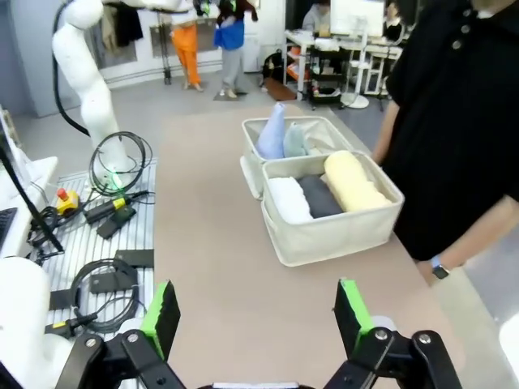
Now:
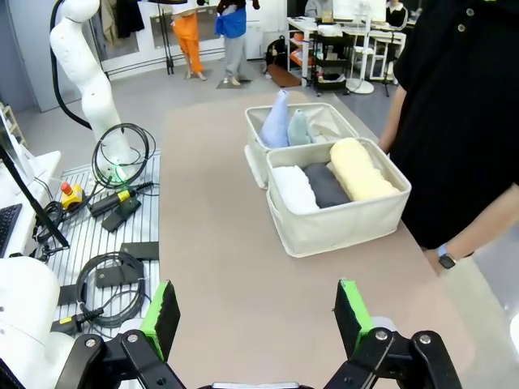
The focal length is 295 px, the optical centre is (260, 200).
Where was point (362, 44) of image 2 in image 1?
[358, 59]
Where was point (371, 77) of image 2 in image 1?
[366, 91]
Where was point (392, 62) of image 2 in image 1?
[386, 77]
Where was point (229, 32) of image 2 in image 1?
[227, 44]
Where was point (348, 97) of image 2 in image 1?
[342, 111]
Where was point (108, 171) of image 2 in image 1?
[104, 178]
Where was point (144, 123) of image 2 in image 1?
[142, 132]
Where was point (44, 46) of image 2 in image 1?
[42, 50]
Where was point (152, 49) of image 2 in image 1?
[150, 58]
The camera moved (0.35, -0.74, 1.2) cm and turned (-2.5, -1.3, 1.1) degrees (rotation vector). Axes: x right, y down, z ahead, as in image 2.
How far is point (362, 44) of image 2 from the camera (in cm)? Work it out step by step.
Same point in image 1: (358, 59)
Lens distortion: too large to triangulate
Depth by eye ≈ 297.1 cm
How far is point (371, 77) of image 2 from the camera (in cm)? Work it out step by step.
Same point in image 1: (366, 91)
Lens distortion: too large to triangulate
Depth by eye ≈ 343.4 cm
